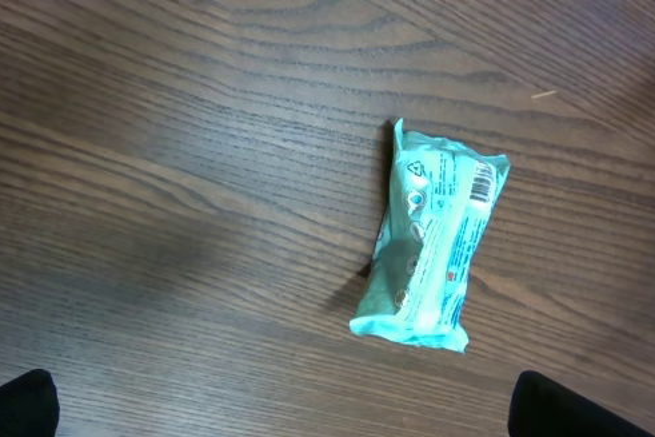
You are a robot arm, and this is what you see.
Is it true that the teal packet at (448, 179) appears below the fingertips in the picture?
No
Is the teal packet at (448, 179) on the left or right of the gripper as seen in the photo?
Right
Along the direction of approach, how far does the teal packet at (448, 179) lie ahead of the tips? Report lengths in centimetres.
16.1 centimetres
